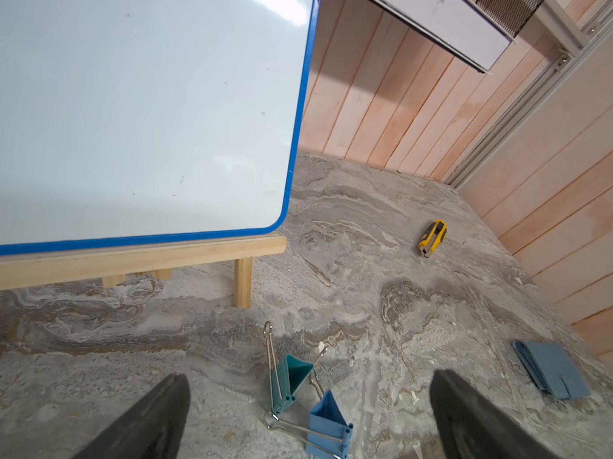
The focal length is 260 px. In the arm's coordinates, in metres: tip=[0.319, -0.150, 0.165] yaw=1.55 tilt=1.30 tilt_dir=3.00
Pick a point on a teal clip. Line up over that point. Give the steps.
Teal clip: pixel (291, 377)
Going straight down, the gripper lands at: (231, 450)
Offset right in the picture ≈ 0.032 m
Offset up in the picture ≈ 0.042 m
Picture right, in the arm's axes = (cos(yaw), sin(yaw)) = (cos(1.55), sin(1.55)) = (0.021, 1.000)
Picture up, in the arm's axes = (-sin(yaw), cos(yaw)) = (-1.000, 0.021)
Move = offset right * picture right + offset up * picture up = 0.032 * (0.021, 1.000) + 0.042 * (-1.000, 0.021) = (-0.041, 0.033) m
New position = tip + move = (0.319, -0.150) + (-0.041, 0.033) = (0.278, -0.117) m
Distance to move = sqrt((-0.041)^2 + 0.033^2) = 0.053 m
Lined up already (within 0.02 m)? 0.053 >= 0.02, so no
